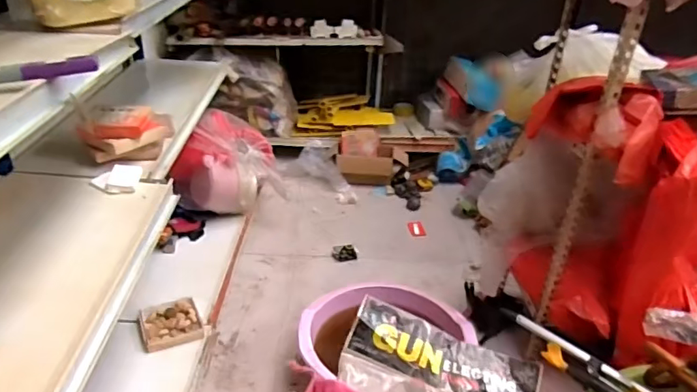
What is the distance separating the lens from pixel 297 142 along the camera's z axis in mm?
2319

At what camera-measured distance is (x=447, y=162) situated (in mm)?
2229

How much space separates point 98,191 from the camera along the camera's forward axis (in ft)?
3.474

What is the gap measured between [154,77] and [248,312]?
3.331 ft

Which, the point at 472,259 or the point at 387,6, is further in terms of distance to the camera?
the point at 387,6

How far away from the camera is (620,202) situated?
116.9cm

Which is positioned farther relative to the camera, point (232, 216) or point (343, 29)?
point (343, 29)

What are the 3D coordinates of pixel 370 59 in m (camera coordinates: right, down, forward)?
(0.102, -0.649, 2.520)

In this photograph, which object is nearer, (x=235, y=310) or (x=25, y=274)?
(x=25, y=274)

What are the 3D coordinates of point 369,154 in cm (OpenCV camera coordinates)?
(8.5, -16.7, 215.2)

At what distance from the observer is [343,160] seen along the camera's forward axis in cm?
211.1

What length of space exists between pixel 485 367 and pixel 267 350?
894mm

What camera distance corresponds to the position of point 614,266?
117.4cm

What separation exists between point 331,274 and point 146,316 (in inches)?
23.75

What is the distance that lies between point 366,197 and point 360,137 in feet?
0.925

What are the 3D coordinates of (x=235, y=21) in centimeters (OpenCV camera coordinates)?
(-50.4, -77.8, 234.0)

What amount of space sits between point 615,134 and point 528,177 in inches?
11.05

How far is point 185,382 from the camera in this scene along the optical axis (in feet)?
3.625

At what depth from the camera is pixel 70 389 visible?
0.644 meters

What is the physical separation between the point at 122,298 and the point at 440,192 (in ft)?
5.046

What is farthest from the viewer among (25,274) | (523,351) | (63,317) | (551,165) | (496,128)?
(496,128)

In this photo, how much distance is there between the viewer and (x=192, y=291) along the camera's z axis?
158.7 cm

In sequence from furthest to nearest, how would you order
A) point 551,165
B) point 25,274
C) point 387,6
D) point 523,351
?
1. point 387,6
2. point 523,351
3. point 551,165
4. point 25,274
